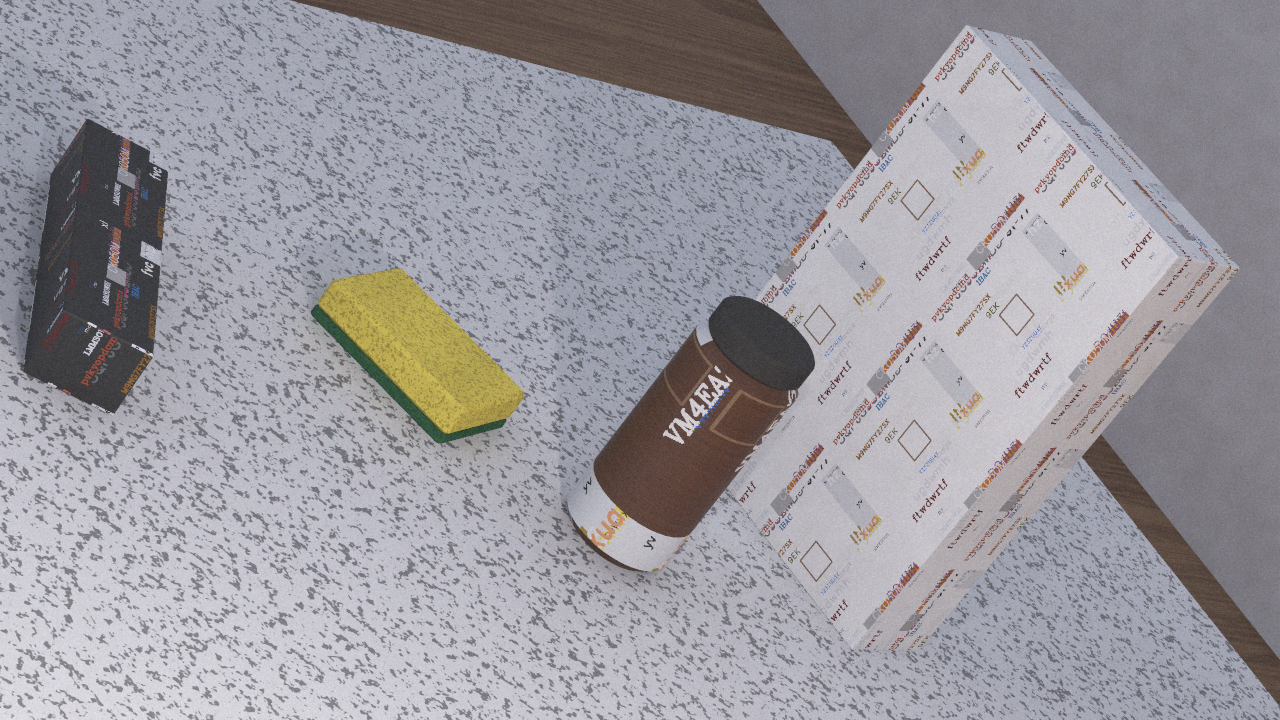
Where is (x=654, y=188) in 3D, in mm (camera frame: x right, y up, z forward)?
(9, 106, 2170)

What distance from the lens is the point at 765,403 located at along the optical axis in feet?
5.613

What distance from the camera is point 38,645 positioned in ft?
4.657

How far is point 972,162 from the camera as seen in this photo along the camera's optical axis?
1812 mm

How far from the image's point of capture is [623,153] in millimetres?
2184

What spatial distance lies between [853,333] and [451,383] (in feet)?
0.762

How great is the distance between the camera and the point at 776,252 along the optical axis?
86.84 inches

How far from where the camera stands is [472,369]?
1.779 metres

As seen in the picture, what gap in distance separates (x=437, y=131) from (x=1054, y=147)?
1.386 feet

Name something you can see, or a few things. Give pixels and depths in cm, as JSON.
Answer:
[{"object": "sponge", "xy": [418, 354], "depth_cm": 175.6}, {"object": "box", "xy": [965, 336], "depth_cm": 180.7}]

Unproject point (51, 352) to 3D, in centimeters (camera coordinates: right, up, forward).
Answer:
(-26.4, 0.3, 156.8)

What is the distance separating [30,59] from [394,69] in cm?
31.5

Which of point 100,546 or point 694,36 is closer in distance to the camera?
point 100,546

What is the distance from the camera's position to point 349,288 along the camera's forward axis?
5.800 ft

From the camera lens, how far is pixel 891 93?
485.7 centimetres

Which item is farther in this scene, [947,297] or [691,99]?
[691,99]

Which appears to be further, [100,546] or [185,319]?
[185,319]

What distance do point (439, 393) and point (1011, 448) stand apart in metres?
0.293
